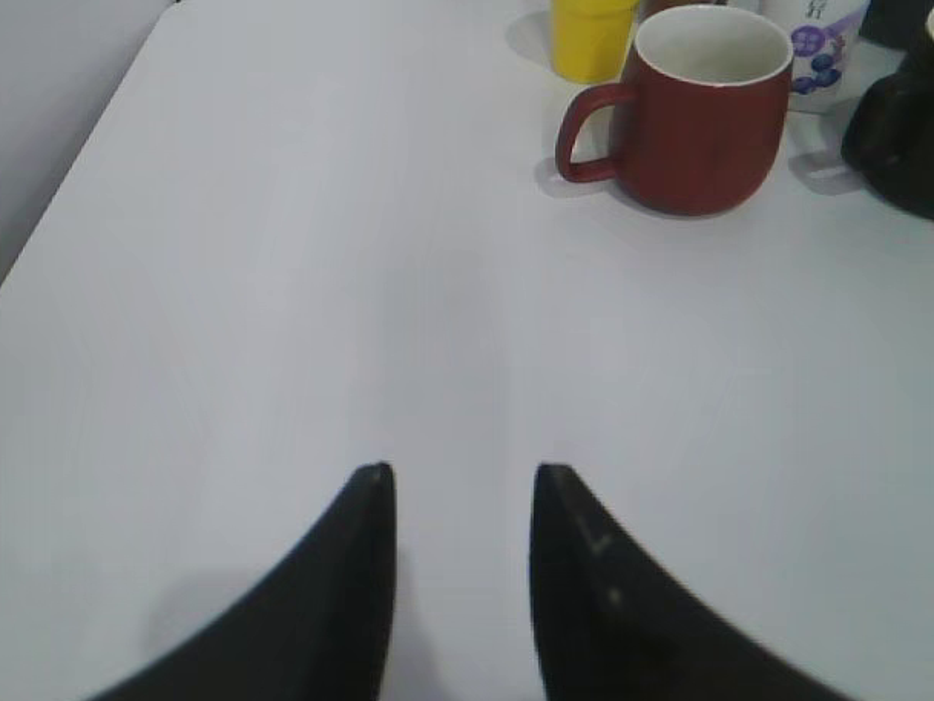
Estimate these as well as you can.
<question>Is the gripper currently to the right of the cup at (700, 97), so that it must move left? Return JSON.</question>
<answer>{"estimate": false}</answer>
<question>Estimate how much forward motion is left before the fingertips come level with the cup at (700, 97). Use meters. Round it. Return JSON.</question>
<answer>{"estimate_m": 0.28}</answer>
